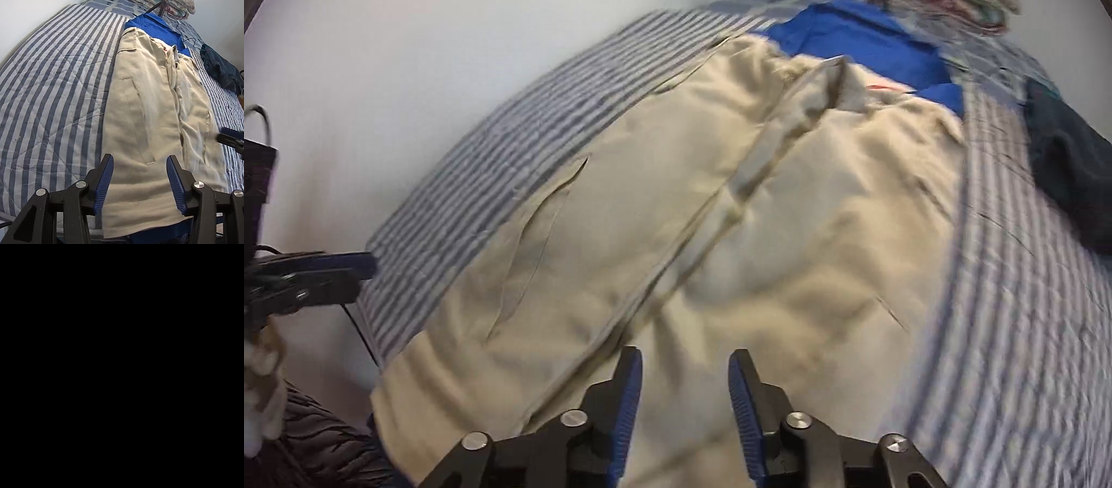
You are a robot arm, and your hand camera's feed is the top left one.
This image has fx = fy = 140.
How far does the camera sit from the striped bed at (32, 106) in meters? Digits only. 0.197
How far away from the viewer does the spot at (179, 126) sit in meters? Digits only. 0.263
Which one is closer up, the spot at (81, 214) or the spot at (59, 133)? spot at (81, 214)
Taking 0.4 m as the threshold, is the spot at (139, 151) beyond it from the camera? Nope
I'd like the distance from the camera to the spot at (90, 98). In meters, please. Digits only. 0.244
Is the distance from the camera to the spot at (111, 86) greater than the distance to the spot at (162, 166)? Yep
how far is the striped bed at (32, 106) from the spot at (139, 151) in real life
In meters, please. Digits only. 0.189
